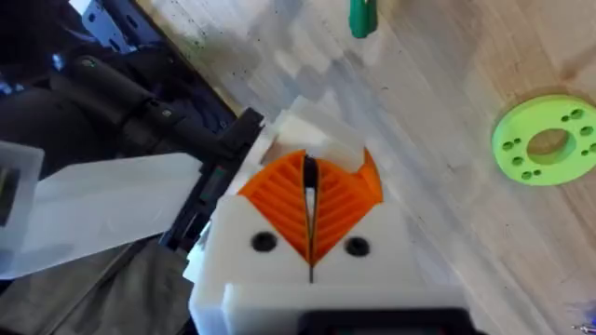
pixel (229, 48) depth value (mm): 367
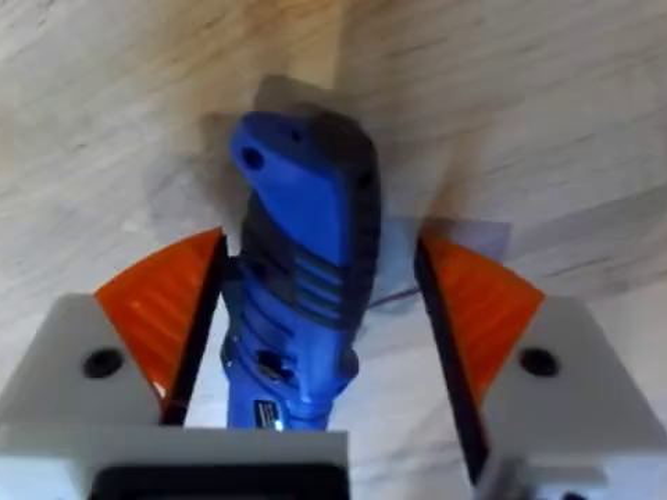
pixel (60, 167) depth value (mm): 186
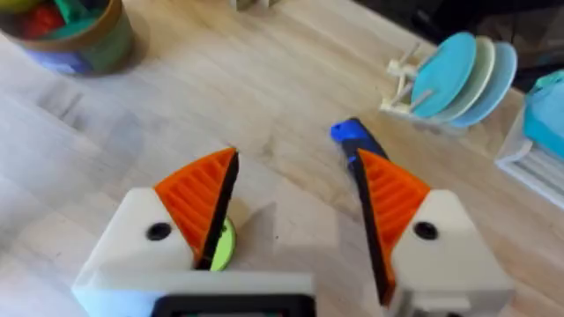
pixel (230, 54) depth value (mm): 478
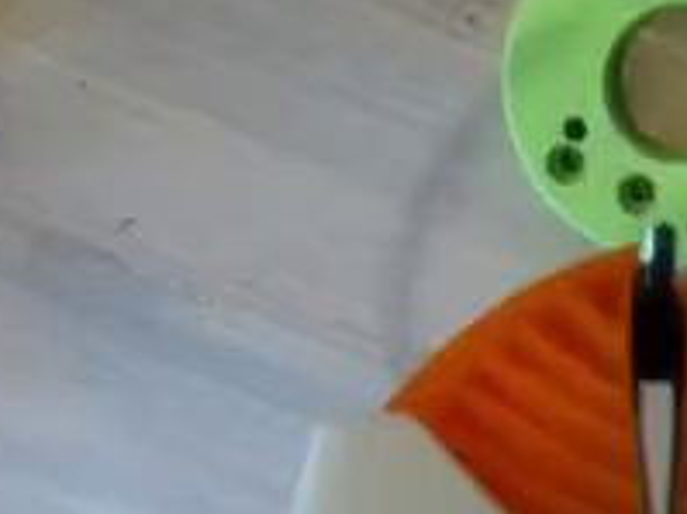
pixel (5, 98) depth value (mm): 371
